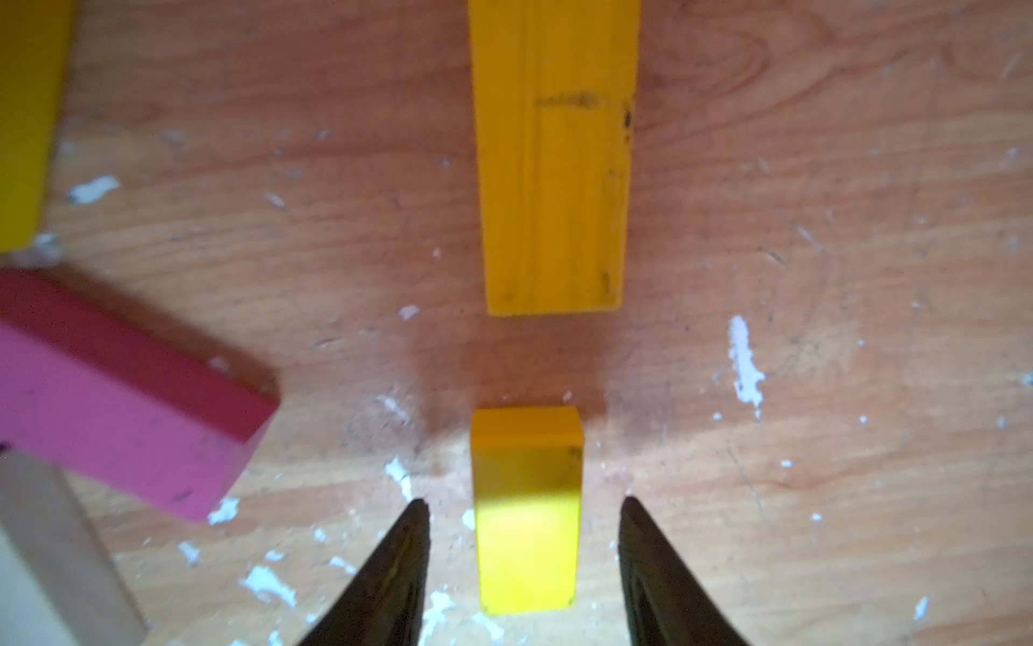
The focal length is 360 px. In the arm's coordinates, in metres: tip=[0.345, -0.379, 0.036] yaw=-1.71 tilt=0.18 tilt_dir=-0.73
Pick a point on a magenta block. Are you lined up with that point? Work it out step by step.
Magenta block: pixel (122, 414)
Where the gripper would land: (523, 516)
Gap right in the image ~ -0.087 m
Gap up in the image ~ 0.034 m
Image right, in the arm's axes = (cos(yaw), sin(yaw)) = (cos(-1.71), sin(-1.71)) = (-0.139, -0.990)
Image up, in the arm's axes = (-sin(yaw), cos(yaw)) = (0.990, -0.139)
Move = gap right * image right + gap up * image up = -0.087 * (-0.139, -0.990) + 0.034 * (0.990, -0.139) = (0.046, 0.081) m
Goal = tip + move = (0.345, -0.379) + (0.046, 0.081) = (0.391, -0.298) m
Length of the move = sqrt(0.046**2 + 0.081**2) = 0.093 m
Lined up (within 0.02 m)? 0.093 >= 0.02, so no
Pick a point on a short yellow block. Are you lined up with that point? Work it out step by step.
Short yellow block: pixel (525, 537)
Where the gripper would land: (523, 516)
Gap right in the image ~ 0.001 m
Gap up in the image ~ -0.004 m
Image right, in the arm's axes = (cos(yaw), sin(yaw)) = (cos(-1.71), sin(-1.71)) = (-0.139, -0.990)
Image up, in the arm's axes = (-sin(yaw), cos(yaw)) = (0.990, -0.139)
Move = gap right * image right + gap up * image up = 0.001 * (-0.139, -0.990) + (-0.004) * (0.990, -0.139) = (-0.004, 0.000) m
Goal = tip + move = (0.345, -0.379) + (-0.004, 0.000) = (0.341, -0.379) m
Length of the move = sqrt((-0.004)**2 + 0.000**2) = 0.004 m
Lined up (within 0.02 m)? 0.004 < 0.02, so yes
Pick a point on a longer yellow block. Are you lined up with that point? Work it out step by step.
Longer yellow block: pixel (553, 157)
Where the gripper would land: (523, 516)
Gap right in the image ~ 0.006 m
Gap up in the image ~ 0.083 m
Image right, in the arm's axes = (cos(yaw), sin(yaw)) = (cos(-1.71), sin(-1.71)) = (-0.139, -0.990)
Image up, in the arm's axes = (-sin(yaw), cos(yaw)) = (0.990, -0.139)
Move = gap right * image right + gap up * image up = 0.006 * (-0.139, -0.990) + 0.083 * (0.990, -0.139) = (0.081, -0.017) m
Goal = tip + move = (0.345, -0.379) + (0.081, -0.017) = (0.426, -0.396) m
Length of the move = sqrt(0.081**2 + (-0.017)**2) = 0.083 m
Lined up (within 0.02 m)? 0.083 >= 0.02, so no
